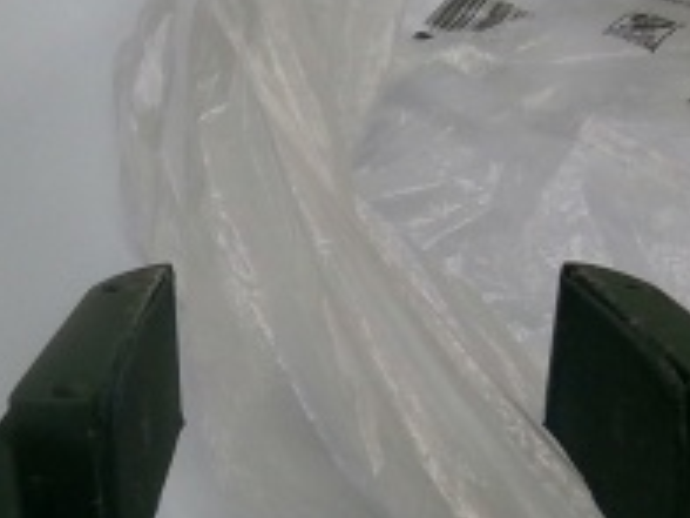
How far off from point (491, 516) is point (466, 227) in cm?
7.3

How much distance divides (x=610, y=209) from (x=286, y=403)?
0.314 feet

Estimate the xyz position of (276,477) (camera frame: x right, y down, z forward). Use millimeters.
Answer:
(-16, 50, 171)

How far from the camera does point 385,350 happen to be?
7.11 inches

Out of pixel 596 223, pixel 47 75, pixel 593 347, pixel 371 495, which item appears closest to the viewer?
pixel 593 347

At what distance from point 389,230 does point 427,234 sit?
10mm

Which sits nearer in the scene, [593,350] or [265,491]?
[593,350]

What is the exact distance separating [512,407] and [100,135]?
147 millimetres

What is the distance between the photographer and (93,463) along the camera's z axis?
0.07 m

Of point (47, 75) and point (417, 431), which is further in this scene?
point (47, 75)

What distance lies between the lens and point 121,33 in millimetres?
260

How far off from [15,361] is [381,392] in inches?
3.76

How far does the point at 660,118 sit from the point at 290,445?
0.13 meters

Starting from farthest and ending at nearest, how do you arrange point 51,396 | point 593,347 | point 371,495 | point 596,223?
point 596,223 > point 371,495 > point 593,347 > point 51,396

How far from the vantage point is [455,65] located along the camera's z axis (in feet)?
0.74

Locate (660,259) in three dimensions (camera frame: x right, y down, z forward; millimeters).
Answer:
(77, 0, 188)

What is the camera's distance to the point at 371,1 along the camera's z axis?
234 mm

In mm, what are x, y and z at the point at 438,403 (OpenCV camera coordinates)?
(21, 33, 175)

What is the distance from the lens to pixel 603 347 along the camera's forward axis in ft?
0.30

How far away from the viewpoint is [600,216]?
0.646 feet

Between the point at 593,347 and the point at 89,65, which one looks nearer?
the point at 593,347

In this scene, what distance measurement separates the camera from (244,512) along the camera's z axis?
6.61 inches

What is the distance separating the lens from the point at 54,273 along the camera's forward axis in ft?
0.68
